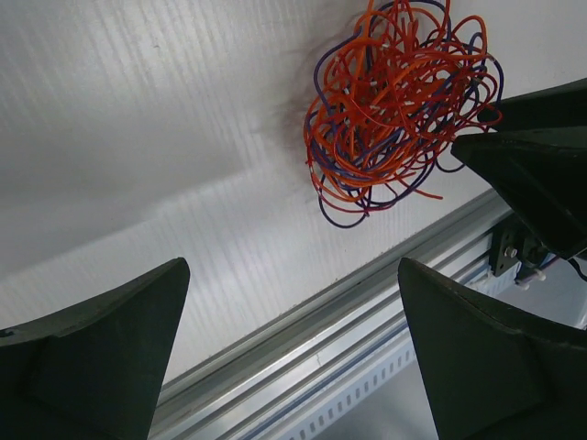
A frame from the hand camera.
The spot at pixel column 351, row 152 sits 18.1 centimeters from the camera.
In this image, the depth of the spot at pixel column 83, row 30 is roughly 13.4 centimeters.
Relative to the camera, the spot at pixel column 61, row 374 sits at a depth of 7.3 centimeters.
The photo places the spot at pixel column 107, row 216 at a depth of 16.6 centimeters.
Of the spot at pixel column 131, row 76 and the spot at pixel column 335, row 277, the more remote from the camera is the spot at pixel column 335, row 277.
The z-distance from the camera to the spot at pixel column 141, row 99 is 15.2 centimeters.
